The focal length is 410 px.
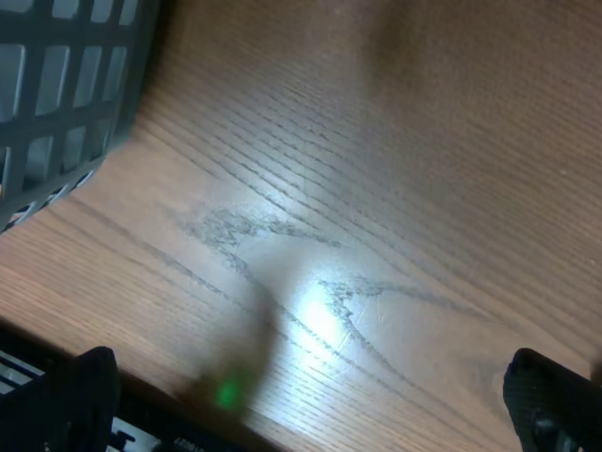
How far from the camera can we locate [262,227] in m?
0.27

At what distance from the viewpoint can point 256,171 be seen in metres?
0.25

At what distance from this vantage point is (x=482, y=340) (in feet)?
0.87

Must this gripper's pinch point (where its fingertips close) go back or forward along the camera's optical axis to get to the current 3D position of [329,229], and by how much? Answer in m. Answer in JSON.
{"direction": "forward", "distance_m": 0.163}

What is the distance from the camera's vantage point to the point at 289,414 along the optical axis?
0.32m

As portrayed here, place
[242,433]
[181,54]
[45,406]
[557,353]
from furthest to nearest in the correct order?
[242,433] > [557,353] > [181,54] > [45,406]

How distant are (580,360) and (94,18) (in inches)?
12.83

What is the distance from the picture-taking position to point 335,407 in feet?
1.01

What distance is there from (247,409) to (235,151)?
0.21 m

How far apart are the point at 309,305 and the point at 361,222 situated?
0.07 meters

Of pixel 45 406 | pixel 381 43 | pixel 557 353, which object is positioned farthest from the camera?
pixel 557 353

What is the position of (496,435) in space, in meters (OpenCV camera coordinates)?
(0.141, 0.151, 0.290)

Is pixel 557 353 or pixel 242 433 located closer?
pixel 557 353

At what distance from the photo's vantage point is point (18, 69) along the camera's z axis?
0.13m

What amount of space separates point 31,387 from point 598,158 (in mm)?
261

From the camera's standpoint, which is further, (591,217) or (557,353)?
(557,353)

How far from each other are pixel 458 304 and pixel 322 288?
88 mm

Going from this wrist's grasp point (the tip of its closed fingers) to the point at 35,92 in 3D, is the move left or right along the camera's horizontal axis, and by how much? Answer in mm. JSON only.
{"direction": "left", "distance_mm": 95}

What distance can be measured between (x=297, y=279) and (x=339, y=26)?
0.509ft

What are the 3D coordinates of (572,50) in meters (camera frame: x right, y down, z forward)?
(0.136, -0.088, 0.200)

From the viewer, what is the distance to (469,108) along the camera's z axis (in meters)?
0.22

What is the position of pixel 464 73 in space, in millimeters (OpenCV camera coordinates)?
(87, -81, 213)

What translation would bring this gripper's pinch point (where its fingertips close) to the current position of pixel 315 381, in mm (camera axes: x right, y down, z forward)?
(10, 81, 207)

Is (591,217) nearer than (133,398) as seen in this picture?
Yes

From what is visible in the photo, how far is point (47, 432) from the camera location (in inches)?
2.94

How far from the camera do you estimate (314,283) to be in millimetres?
274

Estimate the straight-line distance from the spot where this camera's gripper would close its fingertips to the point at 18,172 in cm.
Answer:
13.5
